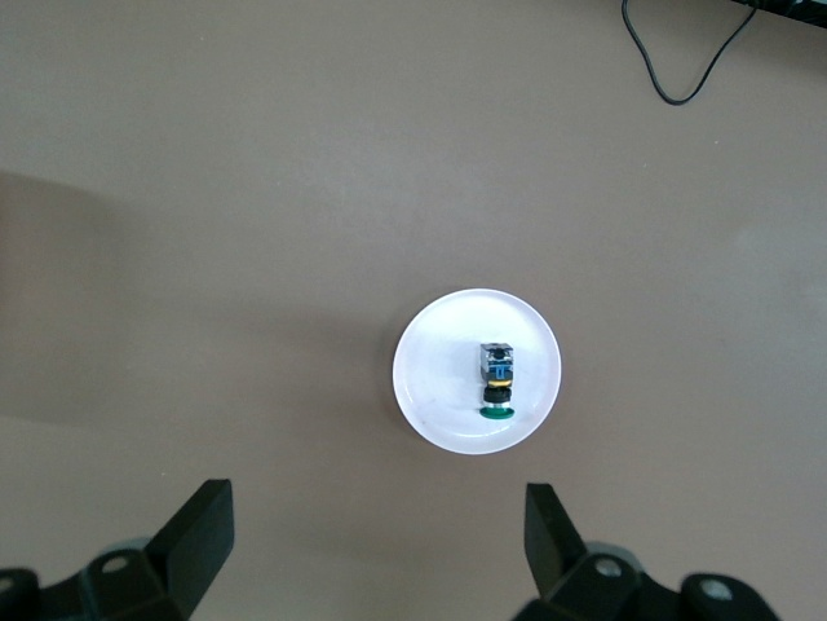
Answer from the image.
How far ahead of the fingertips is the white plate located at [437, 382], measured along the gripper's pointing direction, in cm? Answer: 38.5
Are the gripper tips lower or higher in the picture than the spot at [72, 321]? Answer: lower
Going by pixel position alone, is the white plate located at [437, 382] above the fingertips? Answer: yes
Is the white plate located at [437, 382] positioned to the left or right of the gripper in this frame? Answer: right
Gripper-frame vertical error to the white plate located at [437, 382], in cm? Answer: down: 6.2
